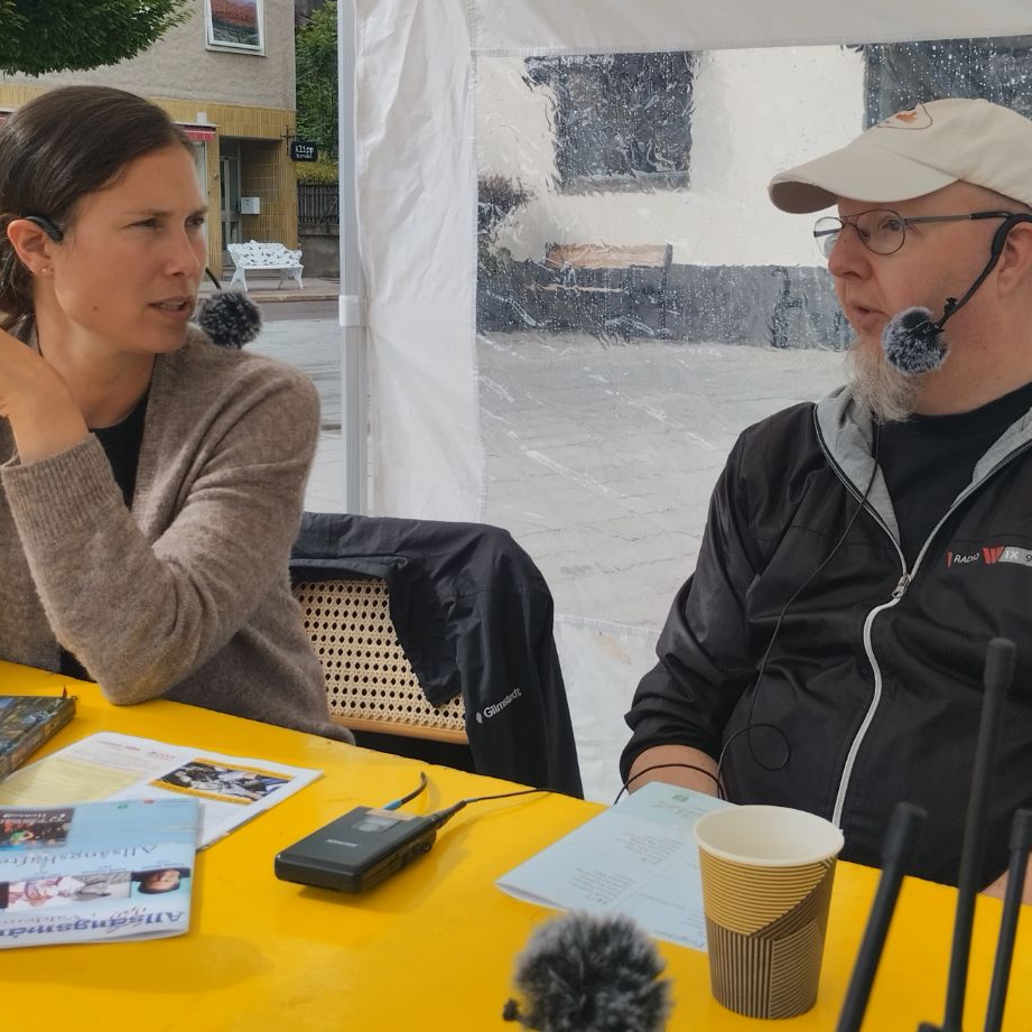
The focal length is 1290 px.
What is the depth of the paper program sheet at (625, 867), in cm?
112.9
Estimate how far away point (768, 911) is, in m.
0.882
